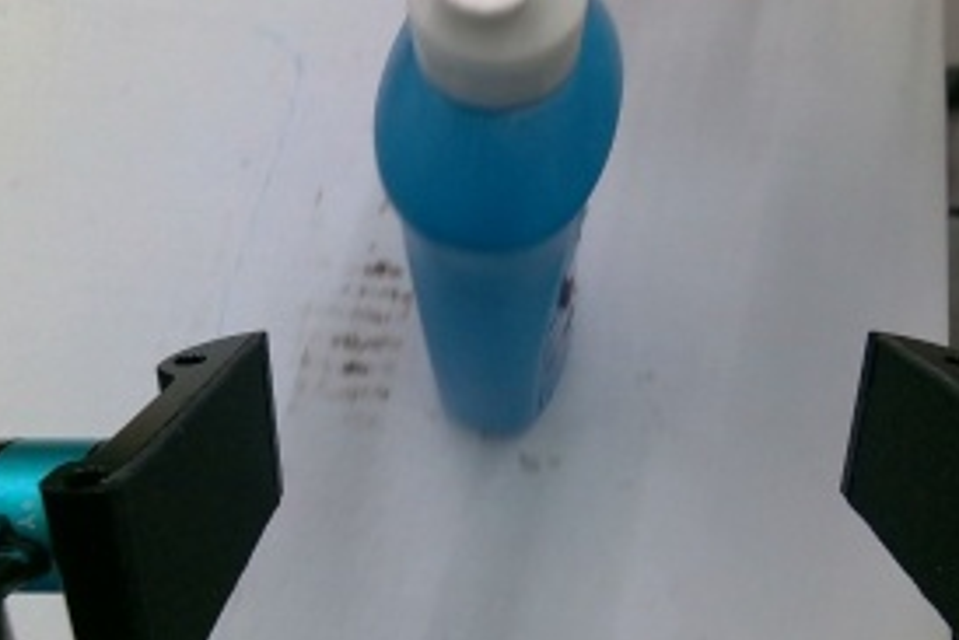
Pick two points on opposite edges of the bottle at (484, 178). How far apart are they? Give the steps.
Real size ≈ 4.3 cm
Endpoints: (380, 156), (585, 201)
Size in pixels = sqrt((585 - 380)^2 + (201 - 156)^2) = 210 px
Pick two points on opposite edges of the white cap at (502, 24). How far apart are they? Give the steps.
Real size ≈ 3.0 cm
Endpoints: (411, 24), (582, 24)
Size in pixels = 582 - 411 = 171 px
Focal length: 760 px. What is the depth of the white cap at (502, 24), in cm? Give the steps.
Distance = focal length * real size / size in pixels = 760 * 3.0 / 171 = 13.3 cm
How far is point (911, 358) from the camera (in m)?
0.092
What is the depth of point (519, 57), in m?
0.131
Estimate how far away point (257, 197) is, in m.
0.341
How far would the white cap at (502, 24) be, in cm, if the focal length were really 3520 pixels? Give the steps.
Distance = focal length * real size / size in pixels = 3520 * 3.0 / 171 = 61.8 cm
